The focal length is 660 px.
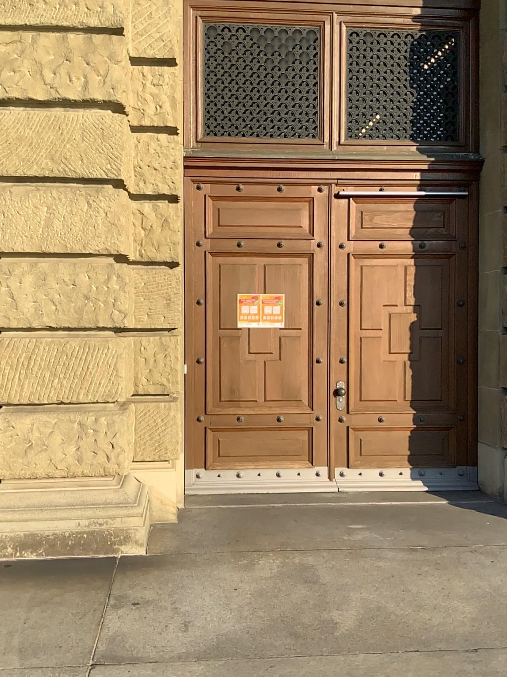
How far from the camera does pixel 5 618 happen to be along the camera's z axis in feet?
11.1

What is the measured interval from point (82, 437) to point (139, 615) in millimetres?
1444

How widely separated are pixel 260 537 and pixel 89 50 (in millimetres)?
3572

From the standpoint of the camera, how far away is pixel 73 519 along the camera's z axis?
416 cm

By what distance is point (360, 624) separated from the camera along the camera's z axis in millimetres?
3334

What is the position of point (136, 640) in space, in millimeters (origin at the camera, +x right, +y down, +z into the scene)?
(-559, 1435, 3145)

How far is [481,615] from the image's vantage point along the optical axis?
11.5 ft

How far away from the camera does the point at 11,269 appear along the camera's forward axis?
4.37 meters

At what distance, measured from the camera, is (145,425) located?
4.75 meters

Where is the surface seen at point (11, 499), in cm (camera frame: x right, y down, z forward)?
(-158, 106, 429)

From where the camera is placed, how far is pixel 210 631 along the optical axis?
324 centimetres

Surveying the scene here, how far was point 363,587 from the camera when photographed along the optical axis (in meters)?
3.81

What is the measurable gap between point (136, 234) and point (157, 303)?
1.72 ft

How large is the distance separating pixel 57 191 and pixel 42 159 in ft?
0.77

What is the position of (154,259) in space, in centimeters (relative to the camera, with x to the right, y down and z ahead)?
(-74, -59, 491)

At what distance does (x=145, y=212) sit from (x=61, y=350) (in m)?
1.22

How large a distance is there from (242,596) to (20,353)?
2.13m

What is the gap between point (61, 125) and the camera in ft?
14.4
